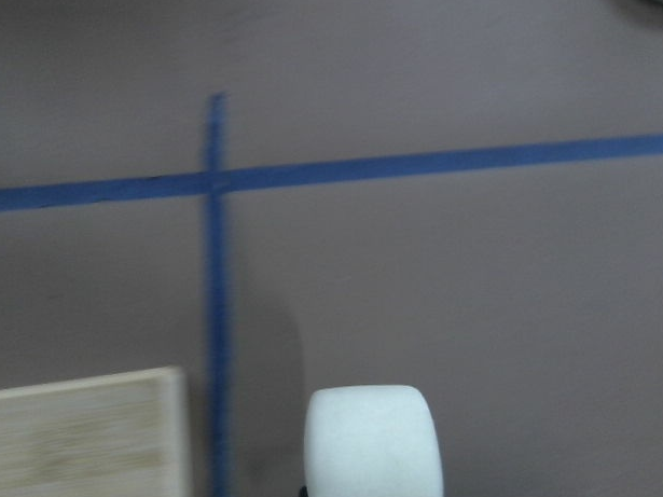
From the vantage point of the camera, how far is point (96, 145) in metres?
0.222

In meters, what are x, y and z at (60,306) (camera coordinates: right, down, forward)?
(-0.114, 0.024, 0.211)

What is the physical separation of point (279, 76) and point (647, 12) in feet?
0.619

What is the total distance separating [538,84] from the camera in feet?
0.789

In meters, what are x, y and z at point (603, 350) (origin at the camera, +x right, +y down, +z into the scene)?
(0.122, 0.046, 0.225)

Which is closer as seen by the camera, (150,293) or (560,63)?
(150,293)

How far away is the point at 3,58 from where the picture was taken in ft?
0.738

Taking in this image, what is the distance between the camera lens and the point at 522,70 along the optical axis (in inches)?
9.49

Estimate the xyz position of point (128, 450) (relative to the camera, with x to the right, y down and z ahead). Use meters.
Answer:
(-0.078, 0.077, 0.192)

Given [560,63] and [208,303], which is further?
[560,63]

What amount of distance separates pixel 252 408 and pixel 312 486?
3.04 inches

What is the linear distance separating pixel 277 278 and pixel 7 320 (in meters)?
0.113

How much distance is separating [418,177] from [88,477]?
0.599ft

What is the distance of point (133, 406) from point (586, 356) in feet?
0.636

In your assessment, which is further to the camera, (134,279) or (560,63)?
(560,63)

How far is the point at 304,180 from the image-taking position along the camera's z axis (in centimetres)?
22.6

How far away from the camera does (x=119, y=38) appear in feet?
0.754

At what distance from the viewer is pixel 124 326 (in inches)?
8.32

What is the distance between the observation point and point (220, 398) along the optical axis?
209 millimetres

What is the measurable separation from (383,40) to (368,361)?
0.150 m

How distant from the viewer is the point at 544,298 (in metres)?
0.226
